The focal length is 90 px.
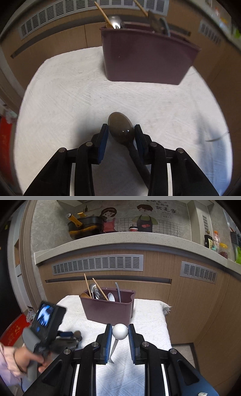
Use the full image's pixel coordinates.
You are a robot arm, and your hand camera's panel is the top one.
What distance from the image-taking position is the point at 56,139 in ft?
0.37

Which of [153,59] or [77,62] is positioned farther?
[77,62]

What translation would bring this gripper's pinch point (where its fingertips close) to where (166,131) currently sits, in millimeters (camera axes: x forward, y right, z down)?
(1, 73, 12)

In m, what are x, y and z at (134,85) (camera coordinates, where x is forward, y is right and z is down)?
(0.183, 0.027, -0.034)

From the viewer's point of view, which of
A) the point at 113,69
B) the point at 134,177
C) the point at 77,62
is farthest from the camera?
the point at 77,62

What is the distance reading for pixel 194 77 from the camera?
0.22 metres

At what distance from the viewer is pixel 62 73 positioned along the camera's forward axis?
0.656ft

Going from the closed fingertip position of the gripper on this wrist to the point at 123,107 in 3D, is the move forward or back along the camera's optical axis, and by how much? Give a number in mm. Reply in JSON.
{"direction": "forward", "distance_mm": 23}

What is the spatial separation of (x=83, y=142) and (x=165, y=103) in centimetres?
15.4

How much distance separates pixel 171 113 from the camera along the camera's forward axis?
0.15m

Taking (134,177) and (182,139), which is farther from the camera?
(182,139)

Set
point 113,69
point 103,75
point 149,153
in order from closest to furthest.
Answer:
point 149,153 → point 113,69 → point 103,75

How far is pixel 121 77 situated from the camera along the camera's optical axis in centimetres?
18.8

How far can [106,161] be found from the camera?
0.343 feet

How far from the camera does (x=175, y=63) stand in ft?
0.50

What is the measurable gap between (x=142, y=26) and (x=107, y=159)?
0.851 feet

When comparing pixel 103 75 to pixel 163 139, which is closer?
pixel 163 139

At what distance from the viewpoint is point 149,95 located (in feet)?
0.56

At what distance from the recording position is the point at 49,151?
10.0cm

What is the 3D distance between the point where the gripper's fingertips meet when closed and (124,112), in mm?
27

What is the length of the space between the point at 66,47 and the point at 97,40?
0.419ft

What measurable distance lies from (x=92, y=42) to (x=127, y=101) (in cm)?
27.9

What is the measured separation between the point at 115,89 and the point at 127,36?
9.7 cm

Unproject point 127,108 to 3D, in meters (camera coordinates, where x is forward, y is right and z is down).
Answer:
(0.153, 0.011, 0.010)

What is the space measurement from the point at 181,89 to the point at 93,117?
0.651 ft

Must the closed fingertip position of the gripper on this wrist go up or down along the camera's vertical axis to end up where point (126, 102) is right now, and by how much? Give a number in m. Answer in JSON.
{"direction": "up", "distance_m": 0.034}

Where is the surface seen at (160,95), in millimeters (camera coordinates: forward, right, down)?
(172, 79, -14)
